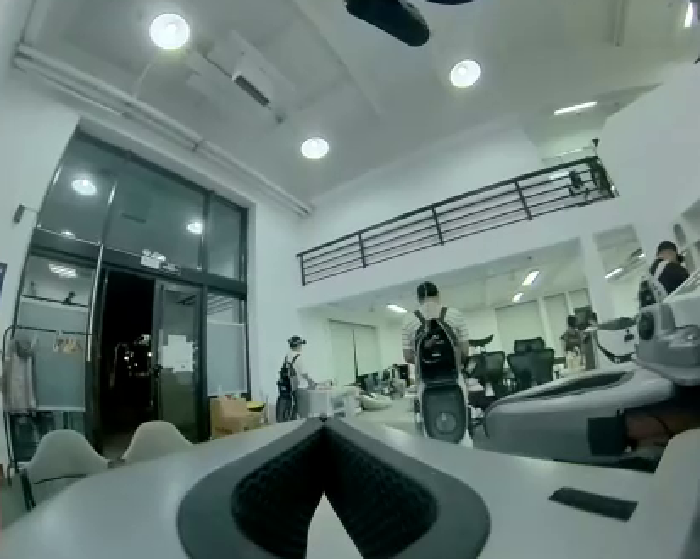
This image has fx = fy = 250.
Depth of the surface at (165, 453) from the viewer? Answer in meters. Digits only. 1.20
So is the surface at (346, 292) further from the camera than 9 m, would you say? no
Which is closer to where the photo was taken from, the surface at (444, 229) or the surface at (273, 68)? surface at (273, 68)
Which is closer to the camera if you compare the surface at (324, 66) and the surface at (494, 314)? surface at (324, 66)
